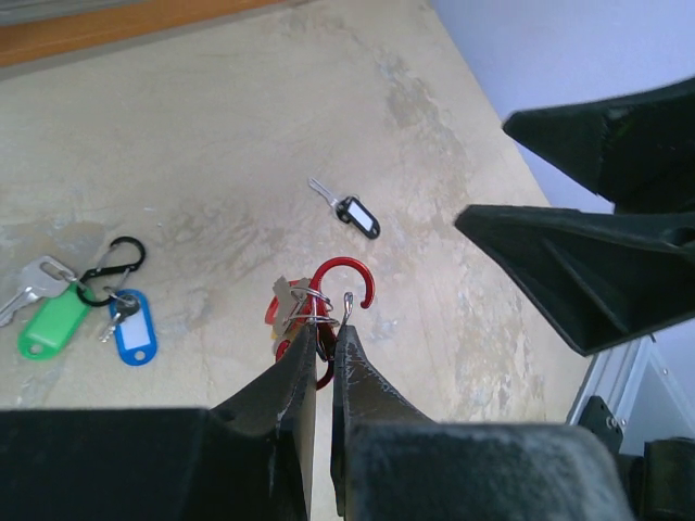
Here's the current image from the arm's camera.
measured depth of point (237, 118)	34.3 cm
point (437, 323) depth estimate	41.5 cm
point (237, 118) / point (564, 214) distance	27.2 cm
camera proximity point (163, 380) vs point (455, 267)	point (163, 380)
